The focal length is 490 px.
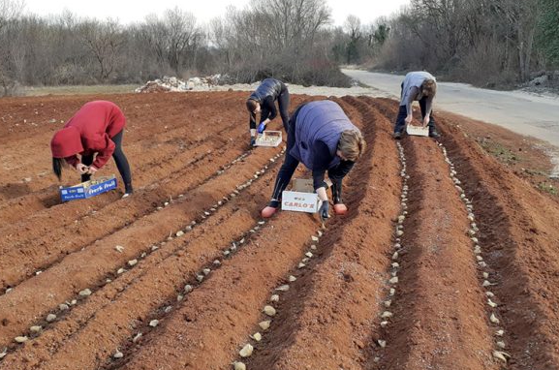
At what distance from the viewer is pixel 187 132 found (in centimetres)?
1110

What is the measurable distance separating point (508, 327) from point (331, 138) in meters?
2.26

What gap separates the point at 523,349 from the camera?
3.40m

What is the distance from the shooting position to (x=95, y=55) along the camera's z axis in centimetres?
4031

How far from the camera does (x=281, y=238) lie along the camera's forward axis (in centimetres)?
509

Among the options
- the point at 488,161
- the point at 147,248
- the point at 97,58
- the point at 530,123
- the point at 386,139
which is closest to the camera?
the point at 147,248

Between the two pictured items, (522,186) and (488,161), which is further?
(488,161)

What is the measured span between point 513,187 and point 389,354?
14.1 ft

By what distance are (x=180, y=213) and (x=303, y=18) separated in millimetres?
41281

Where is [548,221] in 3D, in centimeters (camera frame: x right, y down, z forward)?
(313, 42, 567)

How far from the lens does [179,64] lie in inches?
1736

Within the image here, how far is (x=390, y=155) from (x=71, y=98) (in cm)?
1398

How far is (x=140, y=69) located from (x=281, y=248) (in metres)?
39.1

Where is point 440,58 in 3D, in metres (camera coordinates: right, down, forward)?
(14.27, -11.18, 44.04)

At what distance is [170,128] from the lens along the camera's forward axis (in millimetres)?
11700

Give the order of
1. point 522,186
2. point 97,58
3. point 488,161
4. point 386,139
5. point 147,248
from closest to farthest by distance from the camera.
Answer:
point 147,248
point 522,186
point 488,161
point 386,139
point 97,58

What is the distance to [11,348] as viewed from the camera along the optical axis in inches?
138

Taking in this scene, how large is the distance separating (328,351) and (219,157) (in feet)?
18.9

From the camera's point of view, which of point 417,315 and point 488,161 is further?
point 488,161

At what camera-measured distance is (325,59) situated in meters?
32.1

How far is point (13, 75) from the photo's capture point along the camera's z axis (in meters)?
32.5

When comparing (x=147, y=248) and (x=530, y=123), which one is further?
(x=530, y=123)

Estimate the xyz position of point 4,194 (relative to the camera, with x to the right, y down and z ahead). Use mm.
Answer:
(-3837, 132, 6869)
